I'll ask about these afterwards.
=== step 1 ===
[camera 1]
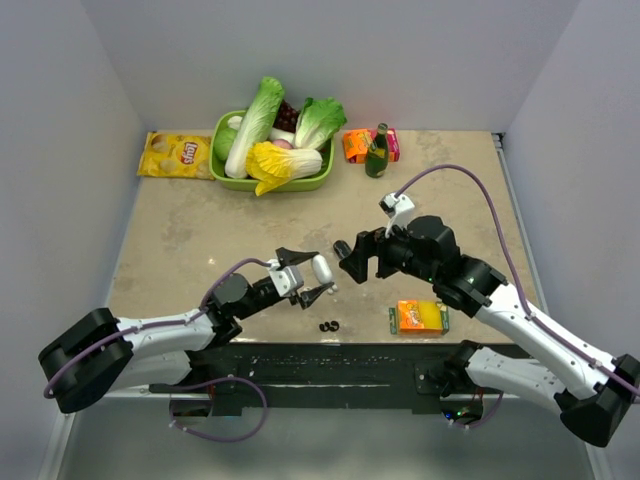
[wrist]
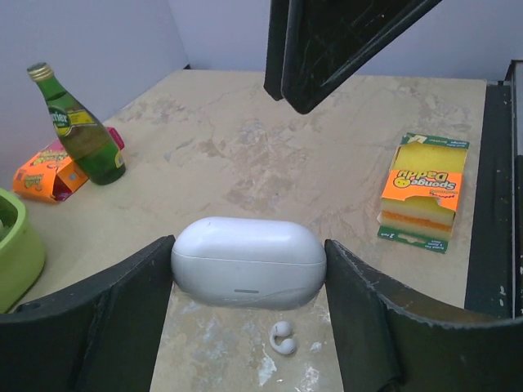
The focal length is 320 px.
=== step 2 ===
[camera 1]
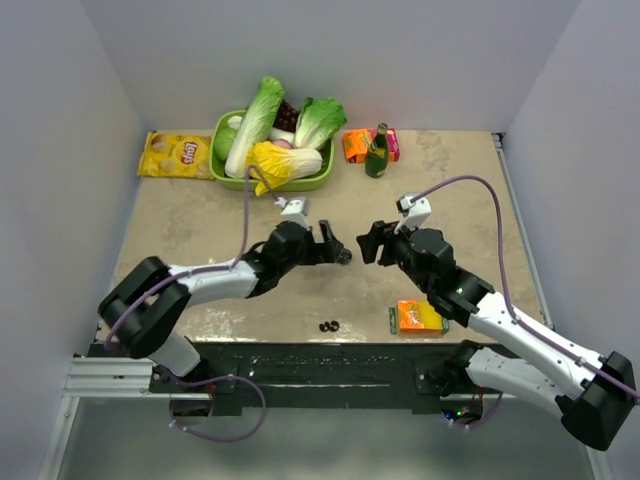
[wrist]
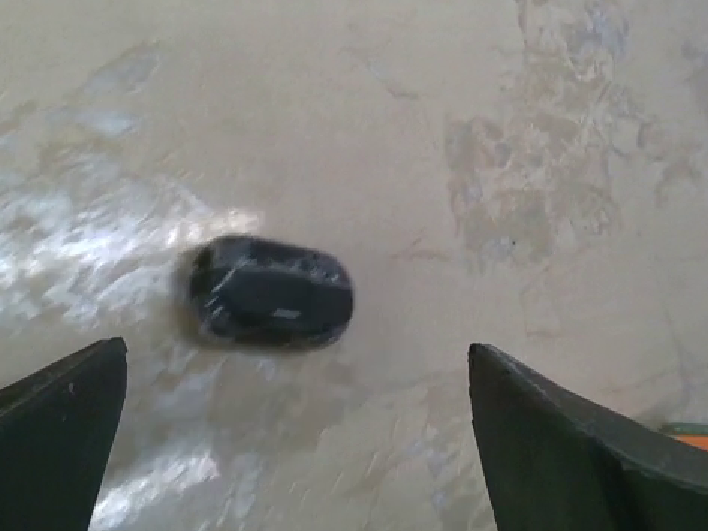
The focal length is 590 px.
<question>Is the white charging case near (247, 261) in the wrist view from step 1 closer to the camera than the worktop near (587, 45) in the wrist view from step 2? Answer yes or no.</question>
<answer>Yes</answer>
